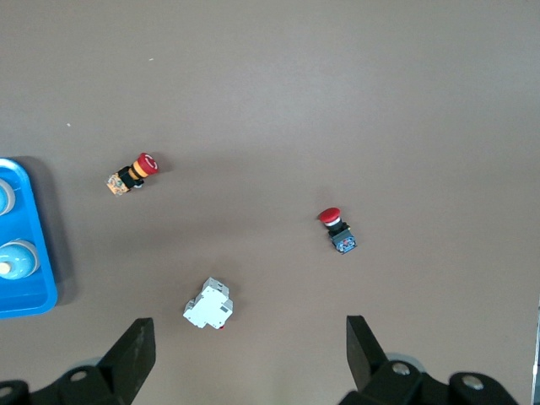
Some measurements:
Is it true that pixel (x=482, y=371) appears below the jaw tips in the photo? yes
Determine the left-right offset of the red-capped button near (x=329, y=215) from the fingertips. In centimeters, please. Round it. right 11
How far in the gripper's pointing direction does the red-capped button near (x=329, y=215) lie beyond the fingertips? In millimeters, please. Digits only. 396
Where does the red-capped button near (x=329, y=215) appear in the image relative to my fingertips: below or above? above
